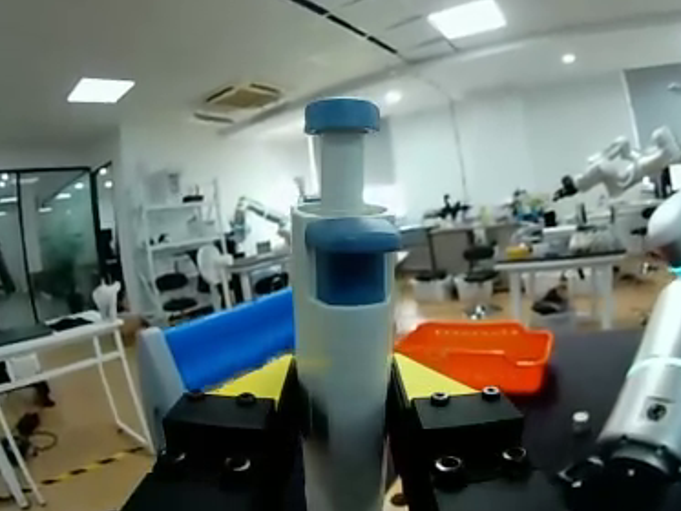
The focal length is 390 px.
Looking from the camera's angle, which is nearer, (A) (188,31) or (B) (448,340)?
(B) (448,340)

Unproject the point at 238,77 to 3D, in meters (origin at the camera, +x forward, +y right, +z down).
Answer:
(3.594, -1.062, -1.813)

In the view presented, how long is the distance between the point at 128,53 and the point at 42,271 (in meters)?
3.611

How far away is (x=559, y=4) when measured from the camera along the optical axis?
2431 millimetres

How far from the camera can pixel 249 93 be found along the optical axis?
4067 millimetres

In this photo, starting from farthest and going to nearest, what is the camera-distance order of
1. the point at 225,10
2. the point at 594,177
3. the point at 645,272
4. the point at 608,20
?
the point at 645,272 > the point at 608,20 > the point at 225,10 > the point at 594,177

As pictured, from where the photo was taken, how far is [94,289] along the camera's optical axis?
499.9cm

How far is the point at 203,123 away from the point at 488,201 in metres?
4.148

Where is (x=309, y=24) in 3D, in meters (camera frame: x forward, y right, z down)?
(2.705, -0.252, -1.839)

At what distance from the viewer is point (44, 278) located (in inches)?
171.03

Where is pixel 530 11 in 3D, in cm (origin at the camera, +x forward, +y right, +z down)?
(261.4, 169.3, -209.6)

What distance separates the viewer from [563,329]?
2316 mm

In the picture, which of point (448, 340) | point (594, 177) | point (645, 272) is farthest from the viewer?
point (645, 272)

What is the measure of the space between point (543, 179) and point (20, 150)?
733.7cm

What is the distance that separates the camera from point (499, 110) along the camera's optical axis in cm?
475.8

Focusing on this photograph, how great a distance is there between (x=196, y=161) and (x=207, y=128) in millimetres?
559

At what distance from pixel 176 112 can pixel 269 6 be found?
250.7 cm

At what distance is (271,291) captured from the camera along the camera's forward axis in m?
2.637

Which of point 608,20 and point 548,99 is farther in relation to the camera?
point 548,99

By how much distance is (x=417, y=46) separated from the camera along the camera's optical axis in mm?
3369

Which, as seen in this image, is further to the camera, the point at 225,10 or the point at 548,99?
the point at 548,99

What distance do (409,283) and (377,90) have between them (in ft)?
8.122

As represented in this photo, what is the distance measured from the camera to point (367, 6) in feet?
8.205
